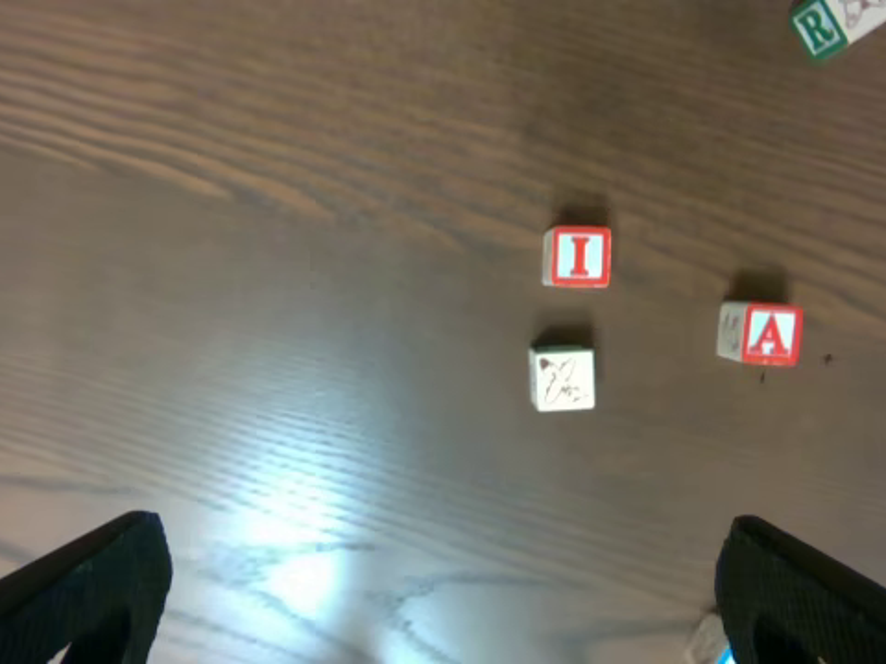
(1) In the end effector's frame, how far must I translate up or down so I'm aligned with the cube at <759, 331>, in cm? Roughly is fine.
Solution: 6cm down
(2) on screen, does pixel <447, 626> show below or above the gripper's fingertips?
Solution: below
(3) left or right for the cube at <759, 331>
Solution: right
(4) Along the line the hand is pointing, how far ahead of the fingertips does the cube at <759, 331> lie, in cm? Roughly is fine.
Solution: 21cm
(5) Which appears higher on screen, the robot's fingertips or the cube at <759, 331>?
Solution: the cube at <759, 331>
